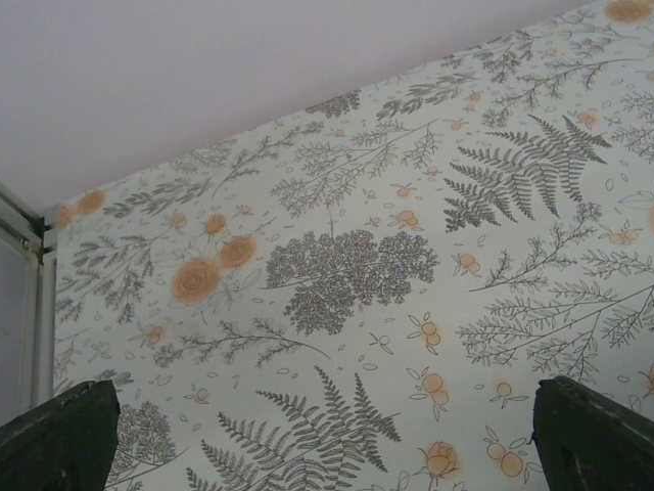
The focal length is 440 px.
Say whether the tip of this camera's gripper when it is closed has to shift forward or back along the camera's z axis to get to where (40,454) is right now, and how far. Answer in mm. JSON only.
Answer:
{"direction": "back", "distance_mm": 26}

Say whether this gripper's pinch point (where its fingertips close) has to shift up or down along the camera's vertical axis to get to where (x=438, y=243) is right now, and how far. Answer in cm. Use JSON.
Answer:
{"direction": "up", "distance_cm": 3.5}

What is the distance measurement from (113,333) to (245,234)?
130mm

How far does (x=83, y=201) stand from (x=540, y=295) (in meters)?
0.413

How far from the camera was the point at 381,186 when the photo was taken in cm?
37.7

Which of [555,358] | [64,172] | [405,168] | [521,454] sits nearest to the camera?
[521,454]

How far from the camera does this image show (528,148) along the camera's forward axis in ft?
1.228

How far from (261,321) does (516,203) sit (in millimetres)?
217

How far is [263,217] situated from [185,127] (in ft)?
0.454

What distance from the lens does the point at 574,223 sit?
0.329 m

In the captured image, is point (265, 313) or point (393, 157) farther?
point (393, 157)

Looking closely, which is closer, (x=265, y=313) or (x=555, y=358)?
(x=555, y=358)

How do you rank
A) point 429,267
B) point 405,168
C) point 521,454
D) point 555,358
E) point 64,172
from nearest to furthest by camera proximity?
point 521,454, point 555,358, point 429,267, point 405,168, point 64,172

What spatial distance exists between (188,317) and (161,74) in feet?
0.711

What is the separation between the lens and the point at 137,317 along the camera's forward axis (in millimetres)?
346

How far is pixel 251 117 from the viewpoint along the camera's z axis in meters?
0.451

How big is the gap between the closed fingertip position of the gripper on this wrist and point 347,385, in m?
0.205

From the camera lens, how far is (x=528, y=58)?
43.5 centimetres

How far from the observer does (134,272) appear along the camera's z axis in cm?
37.0

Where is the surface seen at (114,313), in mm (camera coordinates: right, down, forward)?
(-171, 55, 351)

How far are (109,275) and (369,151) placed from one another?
0.825 ft

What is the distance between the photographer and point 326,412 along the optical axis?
0.284 metres

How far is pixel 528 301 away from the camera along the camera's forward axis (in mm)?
303

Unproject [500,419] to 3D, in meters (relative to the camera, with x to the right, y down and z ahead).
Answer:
(0.103, 0.104, 0.266)

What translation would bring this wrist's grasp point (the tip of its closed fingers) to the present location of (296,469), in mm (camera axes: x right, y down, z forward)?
(-18, 102, 173)

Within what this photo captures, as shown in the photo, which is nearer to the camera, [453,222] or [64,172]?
[453,222]

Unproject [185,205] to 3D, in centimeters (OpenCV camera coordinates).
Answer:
(-13.1, -3.7, 40.4)
